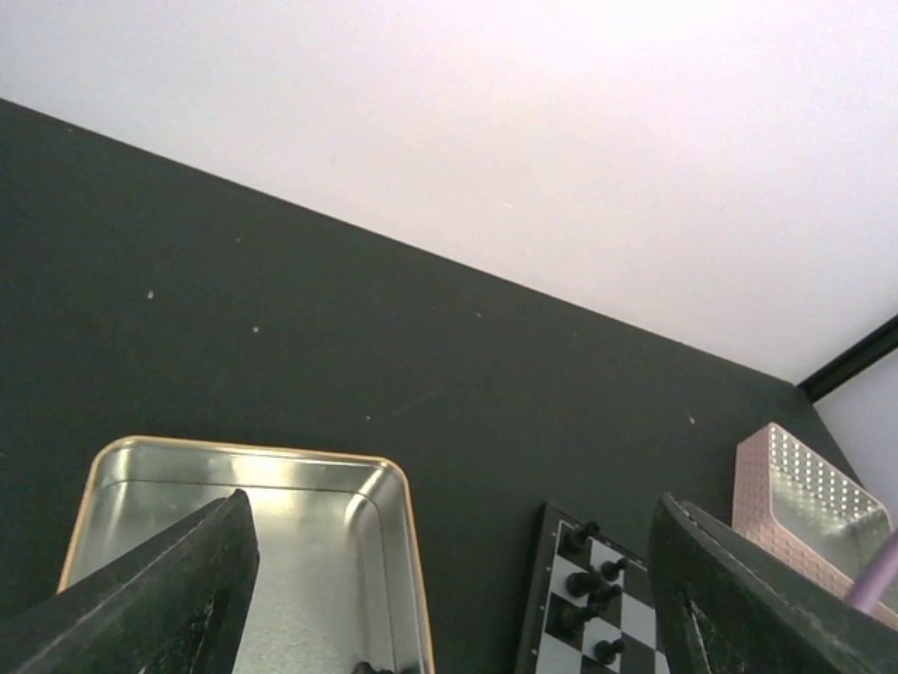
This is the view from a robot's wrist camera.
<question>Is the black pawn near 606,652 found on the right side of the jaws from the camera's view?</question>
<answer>yes</answer>
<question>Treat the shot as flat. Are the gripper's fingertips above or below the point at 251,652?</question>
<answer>above</answer>
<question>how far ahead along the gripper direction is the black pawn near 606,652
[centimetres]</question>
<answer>approx. 18.0 cm</answer>
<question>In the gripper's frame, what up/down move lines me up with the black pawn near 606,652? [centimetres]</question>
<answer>down by 29.1 cm</answer>
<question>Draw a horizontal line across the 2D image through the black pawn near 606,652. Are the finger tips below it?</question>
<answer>no</answer>
